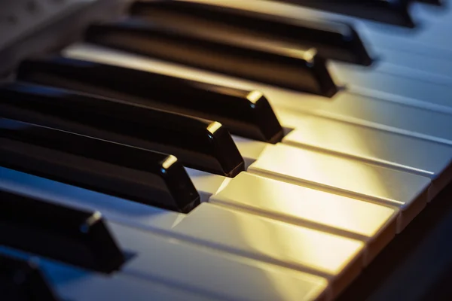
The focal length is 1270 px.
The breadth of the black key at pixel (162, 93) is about 1.0 cm.
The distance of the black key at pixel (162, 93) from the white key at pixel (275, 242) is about 9.2 cm.
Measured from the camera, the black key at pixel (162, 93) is 39.9 cm away.
